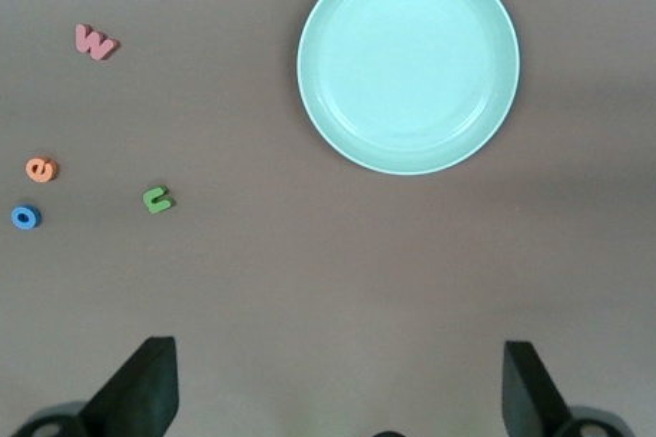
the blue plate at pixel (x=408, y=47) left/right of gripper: right
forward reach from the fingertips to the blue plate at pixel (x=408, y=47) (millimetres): 363
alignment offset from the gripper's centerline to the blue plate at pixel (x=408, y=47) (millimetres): right: 39 and up: 114
